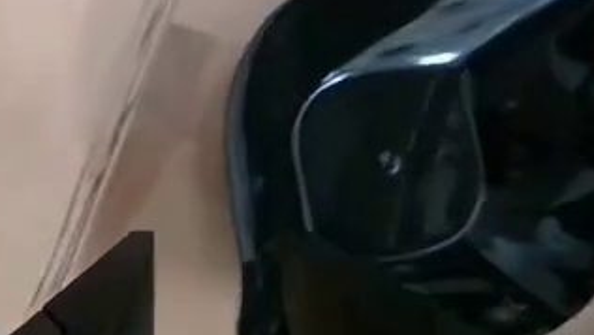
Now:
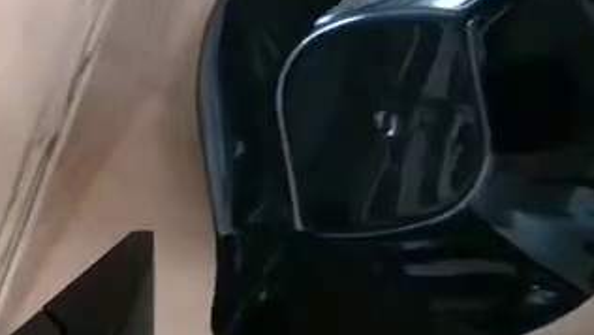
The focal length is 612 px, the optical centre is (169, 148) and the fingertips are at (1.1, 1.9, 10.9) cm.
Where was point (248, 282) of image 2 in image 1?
[268, 300]
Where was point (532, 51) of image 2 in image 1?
[513, 101]
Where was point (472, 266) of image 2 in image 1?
[461, 285]
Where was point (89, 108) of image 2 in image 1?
[131, 147]
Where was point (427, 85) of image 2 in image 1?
[425, 129]
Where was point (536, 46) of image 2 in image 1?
[516, 96]
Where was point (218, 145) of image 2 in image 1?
[243, 181]
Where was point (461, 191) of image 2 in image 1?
[459, 220]
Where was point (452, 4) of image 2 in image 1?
[445, 60]
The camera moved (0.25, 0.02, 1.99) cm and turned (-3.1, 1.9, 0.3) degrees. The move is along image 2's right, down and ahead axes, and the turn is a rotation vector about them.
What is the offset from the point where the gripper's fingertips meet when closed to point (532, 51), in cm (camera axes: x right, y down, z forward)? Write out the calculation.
In image 1: (513, 101)
Lens distortion: small
With the camera's turn undone = (513, 101) rotated by (3.1, -1.9, -0.3) degrees = (488, 67)
Parallax in x = 488 − 532 = -44 px
Pixels from centre = 488 − 169 = 319 px
Depth = (focal length × move right − pixels from centre × move ahead) / parallax = (612 × 0.25 − 319 × 1.99) / (-44) = (153 − 634.81) / (-44) = -481.81 / (-44) = 11.0 cm
Right of the camera = (x − centre x) × depth / focal length = (532 − 169) × 11.0 / 612 = 6.5 cm
Down from the camera = (y − centre y) × depth / focal length = (51 − 148) × 11.0 / 612 = -1.7 cm
Offset = (right, down, depth) − fingertips = (6.5, -1.7, 11.0) − (1.1, 1.9, 10.9) = (5.4, -3.6, 0.1) cm
Between the fingers? no
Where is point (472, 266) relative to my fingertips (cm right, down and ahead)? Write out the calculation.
In image 1: (461, 285)
Lens distortion: small
With the camera's turn undone = (461, 285) rotated by (3.1, -1.9, -0.3) degrees = (434, 247)
Parallax in x = 434 − 472 = -38 px
Pixels from centre = 434 − 169 = 265 px
Depth = (focal length × move right − pixels from centre × move ahead) / parallax = (612 × 0.25 − 265 × 1.99) / (-38) = (153 − 527.35) / (-38) = -374.35 / (-38) = 9.9 cm
Right of the camera = (x − centre x) × depth / focal length = (472 − 169) × 9.9 / 612 = 4.9 cm
Down from the camera = (y − centre y) × depth / focal length = (266 − 148) × 9.9 / 612 = 1.9 cm
Offset = (right, down, depth) − fingertips = (4.9, 1.9, 9.9) − (1.1, 1.9, 10.9) = (3.8, 0.0, -1.0) cm
Between the fingers? maybe
